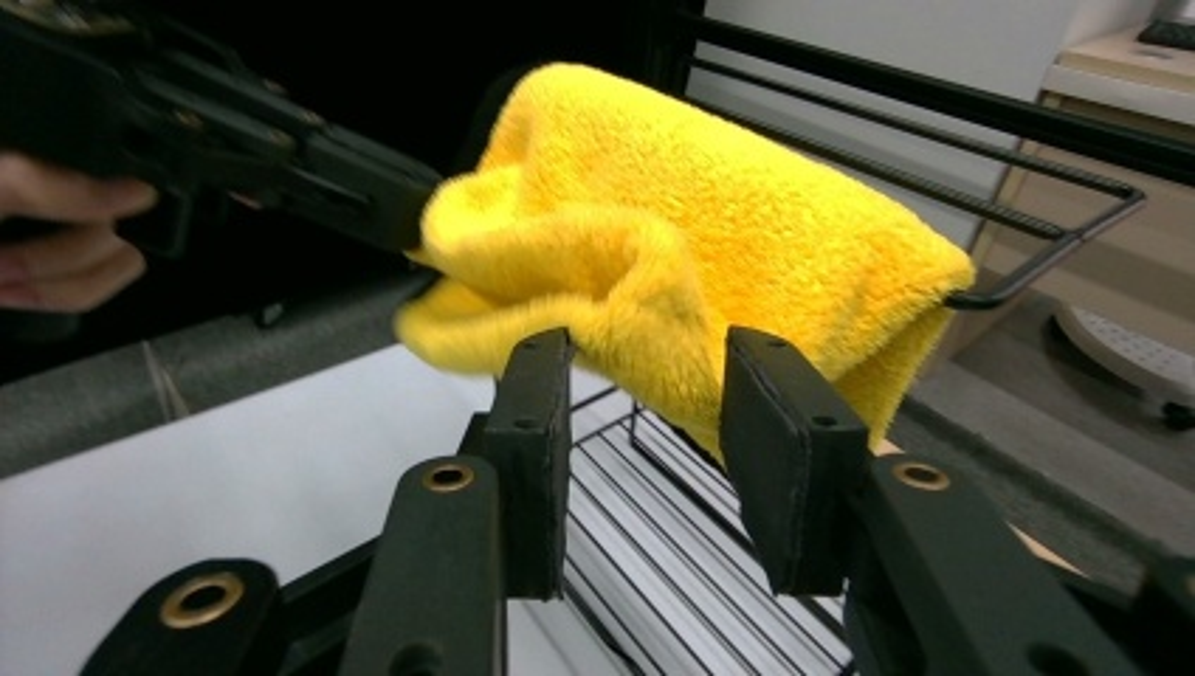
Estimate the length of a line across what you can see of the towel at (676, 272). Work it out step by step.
Actual span ~ 13.8 cm
Endpoints: (436, 192), (926, 355)
Apparent span = sqrt((926 - 436)**2 + (355 - 192)**2) = 516 px
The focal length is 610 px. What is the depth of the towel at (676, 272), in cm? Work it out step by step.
Depth = focal length * actual span / apparent span = 610 * 13.8 / 516 = 16.3 cm
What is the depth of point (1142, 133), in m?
0.763
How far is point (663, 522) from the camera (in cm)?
39.3
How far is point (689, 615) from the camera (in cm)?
34.4
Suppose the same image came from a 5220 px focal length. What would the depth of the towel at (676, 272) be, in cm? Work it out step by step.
Depth = focal length * actual span / apparent span = 5220 * 13.8 / 516 = 139.6 cm
